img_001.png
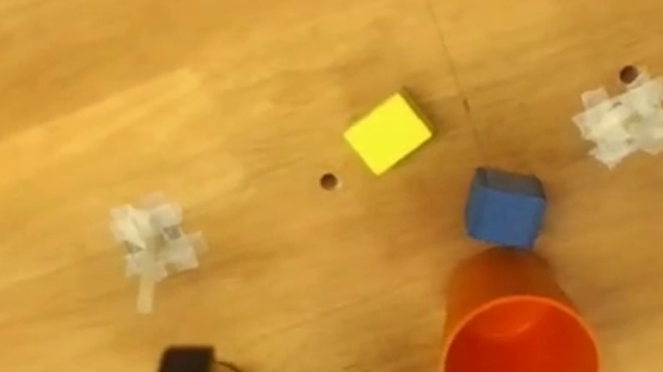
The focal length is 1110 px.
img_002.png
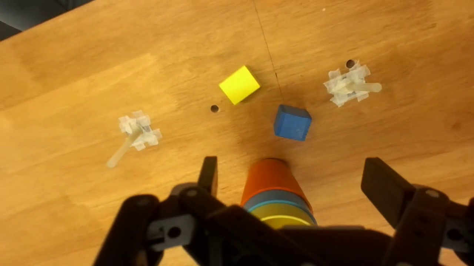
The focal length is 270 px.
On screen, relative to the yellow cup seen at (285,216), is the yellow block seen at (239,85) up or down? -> Up.
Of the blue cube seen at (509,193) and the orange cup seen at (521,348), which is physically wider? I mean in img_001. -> The orange cup.
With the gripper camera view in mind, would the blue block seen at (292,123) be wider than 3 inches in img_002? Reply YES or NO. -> NO.
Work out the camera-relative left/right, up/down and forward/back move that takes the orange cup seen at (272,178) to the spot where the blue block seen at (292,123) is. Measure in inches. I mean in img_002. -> Right: 0.9 inches, up: 2.3 inches, forward: 0.5 inches.
